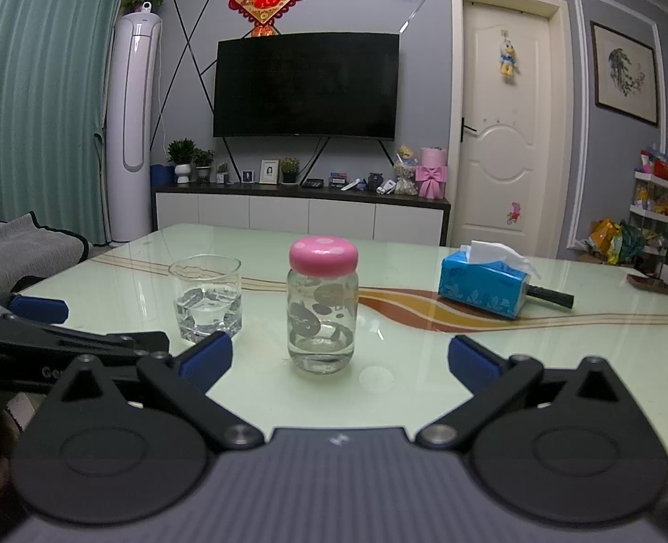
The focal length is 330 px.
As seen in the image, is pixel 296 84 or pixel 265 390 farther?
pixel 296 84

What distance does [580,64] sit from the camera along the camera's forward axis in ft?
5.980

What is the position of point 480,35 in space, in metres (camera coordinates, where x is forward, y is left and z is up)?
(2.005, -1.175, 1.899)

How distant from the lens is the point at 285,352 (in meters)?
0.368

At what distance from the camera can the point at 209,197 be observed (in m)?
2.181

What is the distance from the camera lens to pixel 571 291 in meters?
0.562

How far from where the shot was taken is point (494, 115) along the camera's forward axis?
2.258m

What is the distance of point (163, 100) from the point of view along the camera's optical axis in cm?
231.4

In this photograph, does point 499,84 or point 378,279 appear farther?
point 499,84

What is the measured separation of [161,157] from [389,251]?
99.25 inches

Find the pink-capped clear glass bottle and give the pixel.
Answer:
(322, 310)

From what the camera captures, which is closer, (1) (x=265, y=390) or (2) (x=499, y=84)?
(1) (x=265, y=390)

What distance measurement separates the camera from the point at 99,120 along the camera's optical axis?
1974 millimetres

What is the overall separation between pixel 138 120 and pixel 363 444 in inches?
111.33

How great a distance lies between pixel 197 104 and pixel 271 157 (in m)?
0.822

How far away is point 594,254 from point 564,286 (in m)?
2.425

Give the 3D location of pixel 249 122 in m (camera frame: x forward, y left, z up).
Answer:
(2.176, 0.614, 1.066)

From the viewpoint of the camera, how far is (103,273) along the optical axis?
55.5 cm
